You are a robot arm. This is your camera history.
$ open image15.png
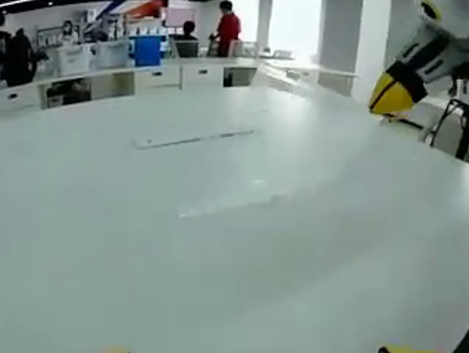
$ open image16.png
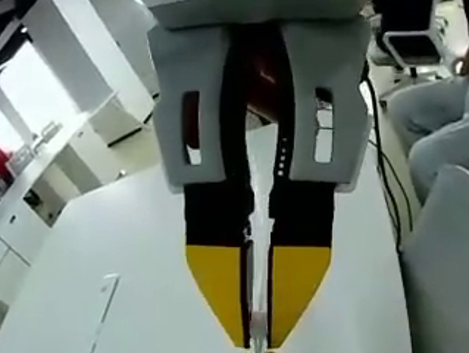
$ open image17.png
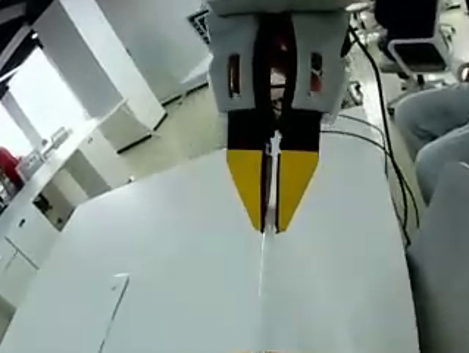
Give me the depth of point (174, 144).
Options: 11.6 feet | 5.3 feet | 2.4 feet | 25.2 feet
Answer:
11.6 feet
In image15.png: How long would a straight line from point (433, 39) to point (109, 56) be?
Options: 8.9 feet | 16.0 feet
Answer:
8.9 feet
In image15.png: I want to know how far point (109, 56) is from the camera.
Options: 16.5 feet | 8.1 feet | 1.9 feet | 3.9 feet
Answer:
8.1 feet
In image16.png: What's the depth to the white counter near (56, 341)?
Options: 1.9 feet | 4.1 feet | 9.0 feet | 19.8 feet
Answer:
1.9 feet
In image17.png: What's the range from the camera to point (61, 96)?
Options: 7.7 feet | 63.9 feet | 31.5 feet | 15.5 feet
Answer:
15.5 feet
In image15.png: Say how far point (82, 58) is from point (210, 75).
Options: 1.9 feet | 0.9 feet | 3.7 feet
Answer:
3.7 feet
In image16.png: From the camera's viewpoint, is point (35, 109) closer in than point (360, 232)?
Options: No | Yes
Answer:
No
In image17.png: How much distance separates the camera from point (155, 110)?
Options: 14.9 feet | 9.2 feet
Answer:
14.9 feet
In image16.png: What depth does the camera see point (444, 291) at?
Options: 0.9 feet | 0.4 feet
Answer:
0.9 feet
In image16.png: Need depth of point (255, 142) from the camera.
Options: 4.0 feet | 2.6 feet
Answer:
2.6 feet
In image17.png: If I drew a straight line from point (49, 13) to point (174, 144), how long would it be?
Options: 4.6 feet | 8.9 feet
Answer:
8.9 feet
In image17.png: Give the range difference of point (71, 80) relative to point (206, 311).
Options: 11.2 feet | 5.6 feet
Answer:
11.2 feet
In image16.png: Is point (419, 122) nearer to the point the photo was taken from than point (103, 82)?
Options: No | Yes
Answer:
Yes
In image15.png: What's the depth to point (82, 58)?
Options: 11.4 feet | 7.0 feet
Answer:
7.0 feet
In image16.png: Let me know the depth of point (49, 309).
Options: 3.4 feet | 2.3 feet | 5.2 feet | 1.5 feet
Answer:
2.3 feet
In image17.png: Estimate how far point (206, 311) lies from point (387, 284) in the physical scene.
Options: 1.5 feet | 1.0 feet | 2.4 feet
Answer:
1.0 feet
